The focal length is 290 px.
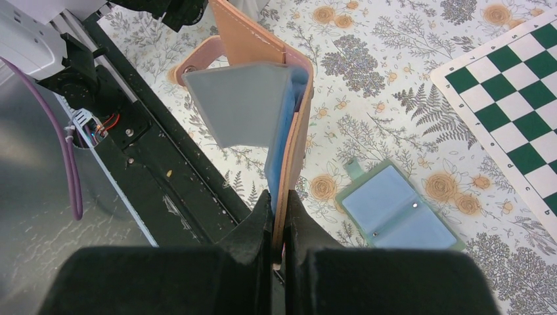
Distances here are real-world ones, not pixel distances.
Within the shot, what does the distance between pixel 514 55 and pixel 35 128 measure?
0.888m

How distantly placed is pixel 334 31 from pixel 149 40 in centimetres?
37.7

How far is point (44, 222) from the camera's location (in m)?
0.512

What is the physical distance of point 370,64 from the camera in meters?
0.483

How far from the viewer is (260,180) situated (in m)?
0.462

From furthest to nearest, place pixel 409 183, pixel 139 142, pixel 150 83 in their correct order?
pixel 150 83
pixel 139 142
pixel 409 183

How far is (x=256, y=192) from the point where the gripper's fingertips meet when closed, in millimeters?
312

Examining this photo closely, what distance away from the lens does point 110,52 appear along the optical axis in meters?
0.606

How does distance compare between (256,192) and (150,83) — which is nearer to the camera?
(256,192)

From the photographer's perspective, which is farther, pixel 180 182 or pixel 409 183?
pixel 180 182

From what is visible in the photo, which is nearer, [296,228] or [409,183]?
[296,228]

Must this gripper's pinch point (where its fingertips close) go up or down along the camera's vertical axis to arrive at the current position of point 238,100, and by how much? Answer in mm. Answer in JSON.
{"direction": "up", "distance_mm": 51}

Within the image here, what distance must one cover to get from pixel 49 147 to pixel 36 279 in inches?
9.57

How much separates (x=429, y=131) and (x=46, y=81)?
582 mm

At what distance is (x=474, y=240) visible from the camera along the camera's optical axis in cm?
38.7

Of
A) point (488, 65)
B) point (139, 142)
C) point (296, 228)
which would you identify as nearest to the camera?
point (296, 228)

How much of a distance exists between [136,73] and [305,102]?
574mm

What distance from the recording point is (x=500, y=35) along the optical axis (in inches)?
17.96

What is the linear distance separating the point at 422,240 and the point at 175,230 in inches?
14.68

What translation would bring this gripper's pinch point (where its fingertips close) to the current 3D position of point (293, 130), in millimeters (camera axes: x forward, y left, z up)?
(-35, -6, 31)

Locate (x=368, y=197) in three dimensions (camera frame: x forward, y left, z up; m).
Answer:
(0.416, -0.128, -0.053)

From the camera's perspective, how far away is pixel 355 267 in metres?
0.033

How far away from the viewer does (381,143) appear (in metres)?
0.445

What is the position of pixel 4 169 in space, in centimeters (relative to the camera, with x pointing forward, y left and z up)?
(56.2, 55.4, -1.8)

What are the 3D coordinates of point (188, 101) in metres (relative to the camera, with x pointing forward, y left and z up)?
(0.527, 0.173, 0.110)

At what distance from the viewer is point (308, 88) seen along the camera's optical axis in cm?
12.4

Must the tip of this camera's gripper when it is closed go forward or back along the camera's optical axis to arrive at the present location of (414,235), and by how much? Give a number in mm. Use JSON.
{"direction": "forward", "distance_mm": 243}
